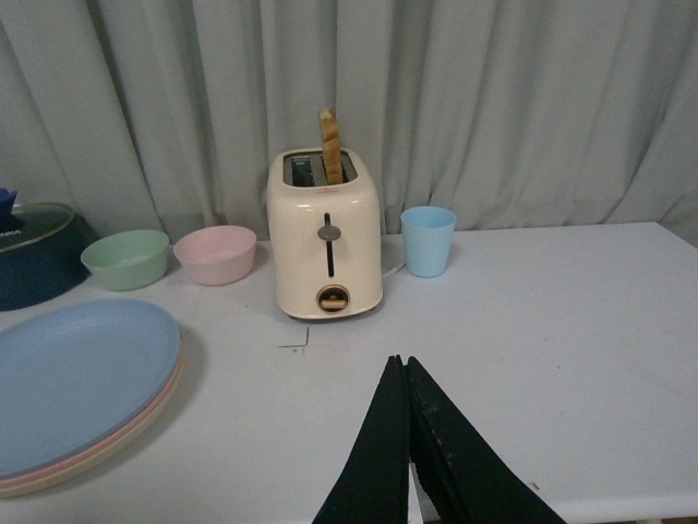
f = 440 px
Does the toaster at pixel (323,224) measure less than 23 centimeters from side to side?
yes
